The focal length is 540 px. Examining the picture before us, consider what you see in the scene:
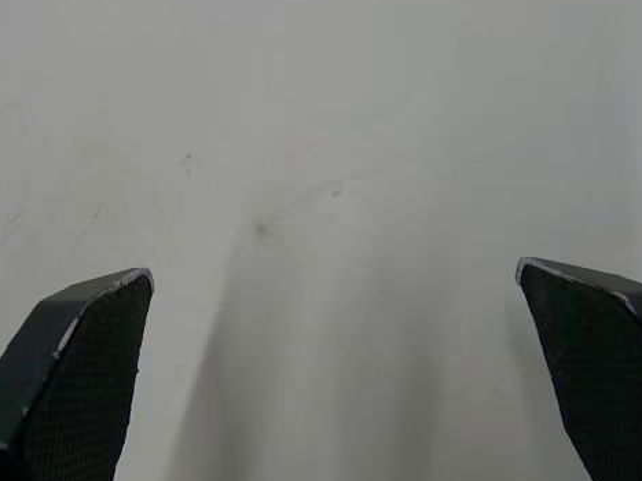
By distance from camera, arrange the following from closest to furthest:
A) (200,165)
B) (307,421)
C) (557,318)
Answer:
1. (557,318)
2. (307,421)
3. (200,165)

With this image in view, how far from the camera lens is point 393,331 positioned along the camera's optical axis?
0.129 m

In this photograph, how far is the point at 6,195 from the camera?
15.8 cm

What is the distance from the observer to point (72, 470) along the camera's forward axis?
0.064 m

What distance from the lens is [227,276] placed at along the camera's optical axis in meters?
0.140

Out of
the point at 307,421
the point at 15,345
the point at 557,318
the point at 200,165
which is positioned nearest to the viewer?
the point at 15,345

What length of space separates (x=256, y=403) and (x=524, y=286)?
0.064 meters

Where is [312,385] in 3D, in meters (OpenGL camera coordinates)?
(-0.002, -0.033, -0.125)

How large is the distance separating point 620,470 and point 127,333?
0.246 ft

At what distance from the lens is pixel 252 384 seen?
12.6 cm

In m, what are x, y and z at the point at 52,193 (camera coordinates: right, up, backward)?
(-0.081, 0.014, -0.157)

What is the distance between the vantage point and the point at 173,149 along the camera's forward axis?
0.161m

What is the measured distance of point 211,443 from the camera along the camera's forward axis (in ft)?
0.393

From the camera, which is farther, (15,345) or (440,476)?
(440,476)

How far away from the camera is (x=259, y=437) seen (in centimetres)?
12.0

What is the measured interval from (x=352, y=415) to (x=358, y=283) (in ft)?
0.106

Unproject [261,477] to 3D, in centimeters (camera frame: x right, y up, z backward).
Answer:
(-1.3, -5.1, -11.6)

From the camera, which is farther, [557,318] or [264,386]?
[264,386]

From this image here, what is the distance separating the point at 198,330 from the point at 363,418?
0.045 metres

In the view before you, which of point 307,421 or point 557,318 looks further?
point 307,421

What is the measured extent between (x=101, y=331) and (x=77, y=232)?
86 mm

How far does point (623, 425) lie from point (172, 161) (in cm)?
12.9

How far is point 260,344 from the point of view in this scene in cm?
13.1
